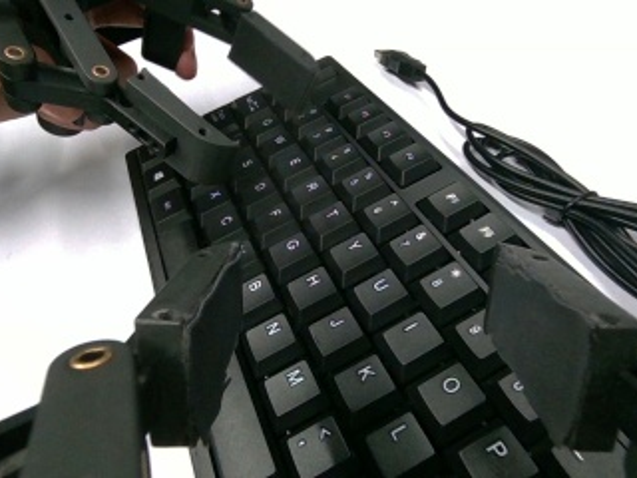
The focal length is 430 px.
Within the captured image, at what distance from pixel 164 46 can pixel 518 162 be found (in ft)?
0.57

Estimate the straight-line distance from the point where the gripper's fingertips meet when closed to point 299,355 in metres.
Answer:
0.04

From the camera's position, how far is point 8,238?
0.23m

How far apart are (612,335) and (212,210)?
0.16 meters

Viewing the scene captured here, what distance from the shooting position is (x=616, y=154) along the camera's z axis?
0.599ft

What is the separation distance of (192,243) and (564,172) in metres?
0.15

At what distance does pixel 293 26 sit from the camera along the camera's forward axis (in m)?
0.32

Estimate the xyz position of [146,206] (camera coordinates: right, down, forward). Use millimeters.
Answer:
(-82, -16, 205)

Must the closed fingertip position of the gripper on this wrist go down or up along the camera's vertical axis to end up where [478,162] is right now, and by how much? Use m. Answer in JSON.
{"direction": "up", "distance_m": 0.039}

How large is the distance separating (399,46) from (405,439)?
24.0 centimetres

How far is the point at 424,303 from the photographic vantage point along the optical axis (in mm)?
138

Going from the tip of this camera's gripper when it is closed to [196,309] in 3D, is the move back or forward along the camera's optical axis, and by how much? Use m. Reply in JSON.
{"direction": "back", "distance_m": 0.041}

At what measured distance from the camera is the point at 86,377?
0.200 ft

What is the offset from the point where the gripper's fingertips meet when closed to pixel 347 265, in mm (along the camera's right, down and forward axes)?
(0, 3, 38)

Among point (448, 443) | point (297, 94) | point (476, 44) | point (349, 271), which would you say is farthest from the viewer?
point (476, 44)

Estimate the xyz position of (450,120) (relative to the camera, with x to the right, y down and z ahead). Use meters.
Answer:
(0.067, -0.060, 0.219)

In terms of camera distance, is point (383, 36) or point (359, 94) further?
point (383, 36)

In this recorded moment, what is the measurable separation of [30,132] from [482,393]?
1.089 ft

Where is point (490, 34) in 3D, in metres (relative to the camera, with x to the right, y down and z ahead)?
(0.105, -0.124, 0.261)

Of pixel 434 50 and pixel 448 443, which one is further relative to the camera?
pixel 434 50

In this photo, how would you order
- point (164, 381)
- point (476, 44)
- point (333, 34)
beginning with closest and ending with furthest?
point (164, 381) < point (476, 44) < point (333, 34)

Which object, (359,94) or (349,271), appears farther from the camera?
(359,94)

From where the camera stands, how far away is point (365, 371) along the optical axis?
0.412 feet

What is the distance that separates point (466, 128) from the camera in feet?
0.64

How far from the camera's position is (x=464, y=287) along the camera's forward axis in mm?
134

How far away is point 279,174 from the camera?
0.623ft
